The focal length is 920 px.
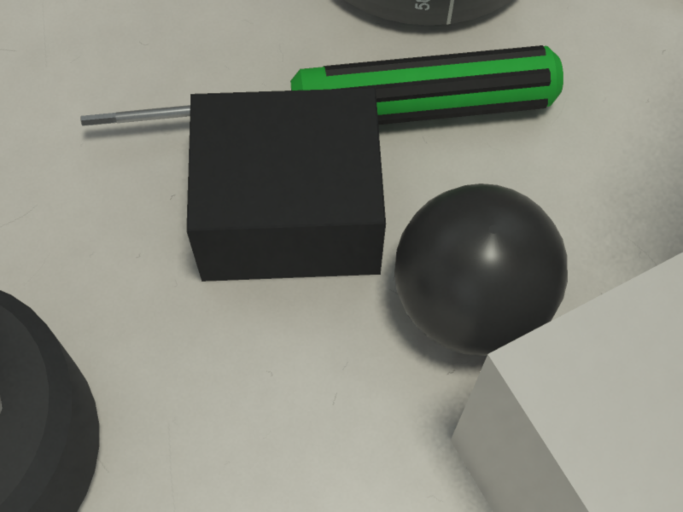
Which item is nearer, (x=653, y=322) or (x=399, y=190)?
(x=653, y=322)

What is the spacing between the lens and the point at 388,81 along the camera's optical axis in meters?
0.26

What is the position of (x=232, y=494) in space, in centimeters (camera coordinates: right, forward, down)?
(-2.7, 22.7, 5.9)

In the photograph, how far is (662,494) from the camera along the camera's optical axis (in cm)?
16.6

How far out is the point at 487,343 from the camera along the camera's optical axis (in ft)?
0.72

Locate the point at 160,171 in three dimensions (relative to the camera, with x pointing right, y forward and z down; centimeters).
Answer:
(-5.2, 26.8, -2.4)

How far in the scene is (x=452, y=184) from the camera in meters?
0.27

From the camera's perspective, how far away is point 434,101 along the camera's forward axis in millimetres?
263

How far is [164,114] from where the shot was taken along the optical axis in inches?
10.39

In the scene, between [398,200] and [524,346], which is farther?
[398,200]

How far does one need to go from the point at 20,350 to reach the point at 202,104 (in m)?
0.08

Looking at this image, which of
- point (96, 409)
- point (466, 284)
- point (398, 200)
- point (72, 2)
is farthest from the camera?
point (72, 2)

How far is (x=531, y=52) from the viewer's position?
0.27 metres

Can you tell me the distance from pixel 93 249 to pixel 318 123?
73 mm

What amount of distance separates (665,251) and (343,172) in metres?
0.10

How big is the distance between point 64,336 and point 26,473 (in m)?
0.06

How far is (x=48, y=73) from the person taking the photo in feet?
0.93
